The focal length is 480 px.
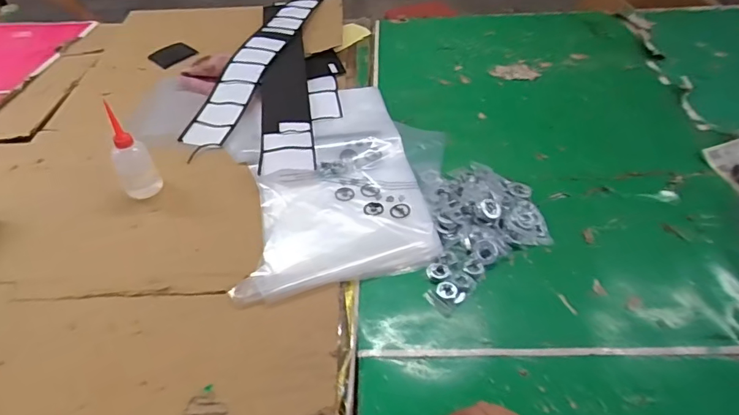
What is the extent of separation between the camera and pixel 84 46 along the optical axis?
3.814ft

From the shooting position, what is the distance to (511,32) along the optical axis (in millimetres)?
1073

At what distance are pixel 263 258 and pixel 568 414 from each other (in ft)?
1.48

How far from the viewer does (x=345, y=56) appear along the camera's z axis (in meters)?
1.13

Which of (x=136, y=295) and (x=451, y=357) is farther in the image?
(x=136, y=295)

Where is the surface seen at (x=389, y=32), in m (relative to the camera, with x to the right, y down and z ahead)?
(0.054, -0.472, 1.287)

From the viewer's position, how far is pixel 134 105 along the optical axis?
98.8cm

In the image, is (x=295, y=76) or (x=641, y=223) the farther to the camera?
(x=295, y=76)

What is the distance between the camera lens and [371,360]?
0.61 m

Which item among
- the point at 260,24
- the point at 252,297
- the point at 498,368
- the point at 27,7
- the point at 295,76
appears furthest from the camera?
the point at 27,7

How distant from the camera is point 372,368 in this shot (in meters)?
0.60

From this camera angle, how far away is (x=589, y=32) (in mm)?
1085

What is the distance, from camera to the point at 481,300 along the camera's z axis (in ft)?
2.17

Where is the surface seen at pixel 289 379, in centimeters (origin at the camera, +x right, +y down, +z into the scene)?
(-9.9, 21.4, 59.5)

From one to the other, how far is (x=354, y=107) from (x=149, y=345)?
1.900ft

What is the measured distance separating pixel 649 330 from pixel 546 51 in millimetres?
740

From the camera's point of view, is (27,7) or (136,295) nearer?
(136,295)

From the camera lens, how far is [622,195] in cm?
76.4

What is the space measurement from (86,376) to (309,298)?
0.956ft

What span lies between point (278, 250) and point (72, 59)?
79.0cm

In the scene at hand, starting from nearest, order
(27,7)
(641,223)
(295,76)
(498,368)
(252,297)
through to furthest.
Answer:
(498,368)
(252,297)
(641,223)
(295,76)
(27,7)

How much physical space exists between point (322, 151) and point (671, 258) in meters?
0.58

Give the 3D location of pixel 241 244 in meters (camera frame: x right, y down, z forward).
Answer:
(-0.199, 0.058, 0.744)
